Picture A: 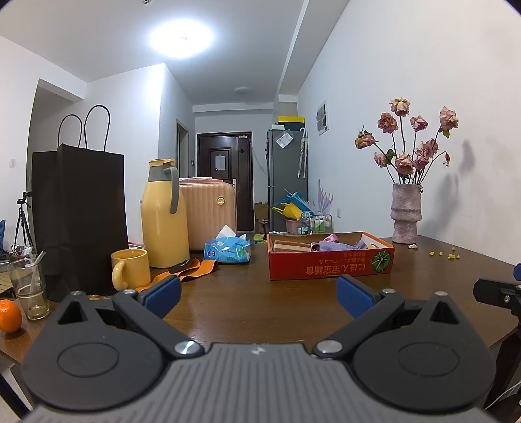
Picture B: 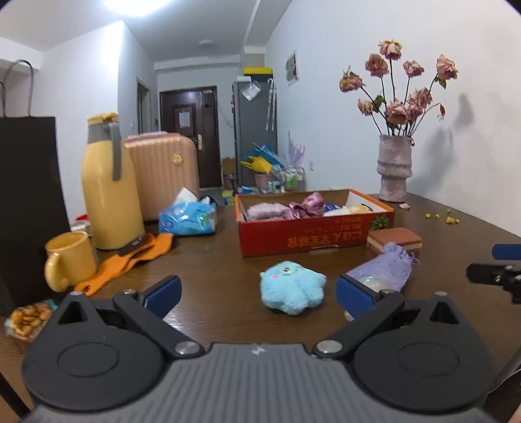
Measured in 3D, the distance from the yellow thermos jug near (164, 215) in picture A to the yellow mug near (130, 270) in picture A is 20 cm.
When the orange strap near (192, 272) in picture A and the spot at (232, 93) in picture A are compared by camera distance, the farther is the spot at (232, 93) in picture A.
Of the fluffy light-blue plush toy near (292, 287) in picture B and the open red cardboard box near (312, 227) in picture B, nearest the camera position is the fluffy light-blue plush toy.
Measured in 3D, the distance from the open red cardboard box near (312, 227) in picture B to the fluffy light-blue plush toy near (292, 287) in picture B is 17 cm.
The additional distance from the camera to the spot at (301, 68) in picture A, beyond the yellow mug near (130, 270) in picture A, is 227 cm.
